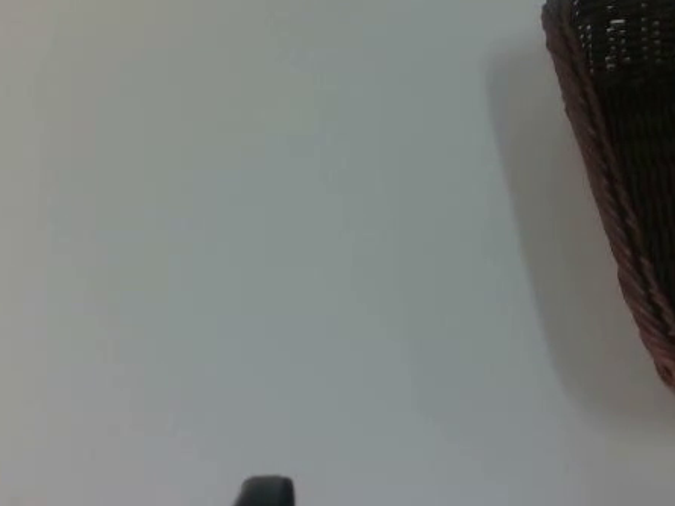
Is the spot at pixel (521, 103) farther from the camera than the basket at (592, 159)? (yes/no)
Yes.

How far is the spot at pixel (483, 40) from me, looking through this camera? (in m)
Around 0.655 meters.

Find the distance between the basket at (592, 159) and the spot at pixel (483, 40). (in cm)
Around 19.9 centimeters.

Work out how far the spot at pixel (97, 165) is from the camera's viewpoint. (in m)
Around 0.579 meters.

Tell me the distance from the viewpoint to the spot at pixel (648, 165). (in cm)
Around 55.7 centimeters.

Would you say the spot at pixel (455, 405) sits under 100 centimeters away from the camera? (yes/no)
Yes.

